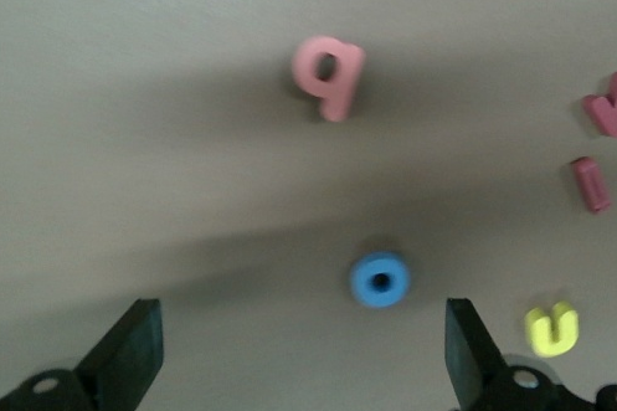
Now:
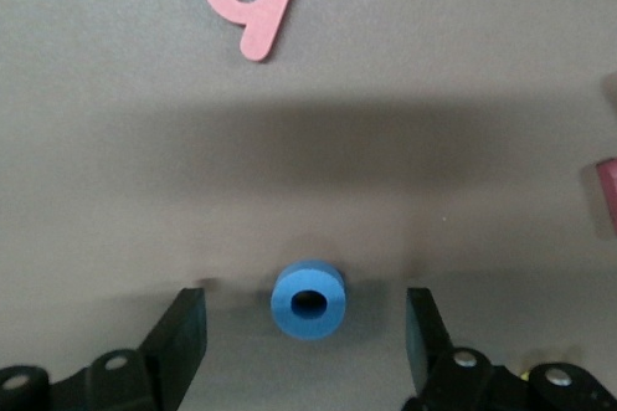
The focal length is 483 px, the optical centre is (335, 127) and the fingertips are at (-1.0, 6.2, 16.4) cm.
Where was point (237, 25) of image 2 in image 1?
[319, 98]
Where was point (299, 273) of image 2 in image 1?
[372, 263]
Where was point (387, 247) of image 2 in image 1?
[433, 241]
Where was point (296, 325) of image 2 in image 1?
[371, 298]
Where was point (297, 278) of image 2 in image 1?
[371, 267]
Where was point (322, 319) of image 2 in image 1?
[391, 292]
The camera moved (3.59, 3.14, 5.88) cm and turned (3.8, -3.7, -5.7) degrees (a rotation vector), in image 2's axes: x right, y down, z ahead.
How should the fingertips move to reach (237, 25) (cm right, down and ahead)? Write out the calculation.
In image 1: (319, 98)
Lens distortion: small
With the camera's turn undone = (319, 98) rotated by (-3.8, 3.7, 5.7) degrees = (352, 130)
Disparity in x = 352 - 237 = 115 px
Pixels from centre = 352 - 335 = 17 px
Depth = (focal length × move right - pixels from centre × move ahead) / disparity = (483 × 3.59 - 17 × 5.88) / 115 = (1733.97 - 99.96) / 115 = 1634.01 / 115 = 14.2 cm
Right of the camera = (x - centre x) × depth / focal length = (237 - 335) × 14.2 / 483 = -2.9 cm
Down from the camera = (y - centre y) × depth / focal length = (25 - 127) × 14.2 / 483 = -3.0 cm
Offset = (right, down, depth) - fingertips = (-2.9, -3.0, 14.2) - (-1.0, 6.2, 16.4) = (-1.9, -9.2, -2.2) cm
Between the fingers? no
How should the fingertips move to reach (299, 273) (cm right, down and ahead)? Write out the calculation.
In image 1: (372, 263)
Lens distortion: small
With the camera's turn undone = (372, 263) rotated by (-3.8, 3.7, 5.7) degrees = (389, 304)
Disparity in x = 389 - 299 = 90 px
Pixels from centre = 389 - 335 = 54 px
Depth = (focal length × move right - pixels from centre × move ahead) / disparity = (483 × 3.59 - 54 × 5.88) / 90 = (1733.97 - 317.52) / 90 = 1416.45 / 90 = 15.7 cm
Right of the camera = (x - centre x) × depth / focal length = (299 - 335) × 15.7 / 483 = -1.2 cm
Down from the camera = (y - centre y) × depth / focal length = (273 - 127) × 15.7 / 483 = 4.7 cm
Offset = (right, down, depth) - fingertips = (-1.2, 4.7, 15.7) - (-1.0, 6.2, 16.4) = (-0.2, -1.5, -0.7) cm
Between the fingers? maybe
